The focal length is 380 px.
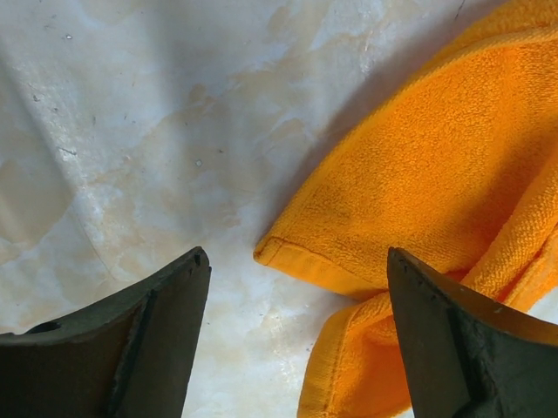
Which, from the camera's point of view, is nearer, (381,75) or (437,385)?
(437,385)

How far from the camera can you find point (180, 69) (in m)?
0.130

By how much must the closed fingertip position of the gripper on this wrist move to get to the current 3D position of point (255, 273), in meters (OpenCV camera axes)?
(-0.018, 0.010, 0.026)

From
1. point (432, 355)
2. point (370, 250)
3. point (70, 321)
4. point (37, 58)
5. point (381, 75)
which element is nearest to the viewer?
point (70, 321)

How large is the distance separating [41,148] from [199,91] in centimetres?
5.8

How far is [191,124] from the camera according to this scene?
13.9cm

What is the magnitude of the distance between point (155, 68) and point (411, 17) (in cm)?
9.3

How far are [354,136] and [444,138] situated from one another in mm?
40

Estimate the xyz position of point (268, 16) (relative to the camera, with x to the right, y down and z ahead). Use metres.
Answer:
(-0.003, -0.065, 0.127)

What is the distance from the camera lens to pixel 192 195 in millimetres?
152

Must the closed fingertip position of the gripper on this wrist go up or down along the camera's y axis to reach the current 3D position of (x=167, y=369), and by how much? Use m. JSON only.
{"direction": "down", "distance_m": 0.024}

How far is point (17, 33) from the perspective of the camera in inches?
4.67

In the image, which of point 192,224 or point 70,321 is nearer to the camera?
point 70,321

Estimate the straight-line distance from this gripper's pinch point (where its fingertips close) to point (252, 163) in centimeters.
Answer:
4.1

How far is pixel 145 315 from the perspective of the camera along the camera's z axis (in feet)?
0.290

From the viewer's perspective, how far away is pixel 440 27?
0.138m

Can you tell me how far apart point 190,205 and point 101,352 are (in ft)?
0.293

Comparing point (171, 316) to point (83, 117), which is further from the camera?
point (83, 117)

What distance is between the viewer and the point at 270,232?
0.161m

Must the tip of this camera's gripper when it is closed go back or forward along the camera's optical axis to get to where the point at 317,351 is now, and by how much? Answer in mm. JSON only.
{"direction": "forward", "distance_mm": 27}

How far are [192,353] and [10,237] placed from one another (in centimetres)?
8.5

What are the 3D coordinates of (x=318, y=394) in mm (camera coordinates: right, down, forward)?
(18, 84, 168)

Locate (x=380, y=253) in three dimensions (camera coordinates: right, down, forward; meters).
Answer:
(0.047, 0.021, 0.172)

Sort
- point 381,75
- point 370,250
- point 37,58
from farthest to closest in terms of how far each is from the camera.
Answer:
point 370,250, point 381,75, point 37,58

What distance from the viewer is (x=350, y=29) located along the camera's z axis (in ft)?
0.437

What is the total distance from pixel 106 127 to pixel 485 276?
161mm

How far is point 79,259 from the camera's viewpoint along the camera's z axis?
15.6 centimetres
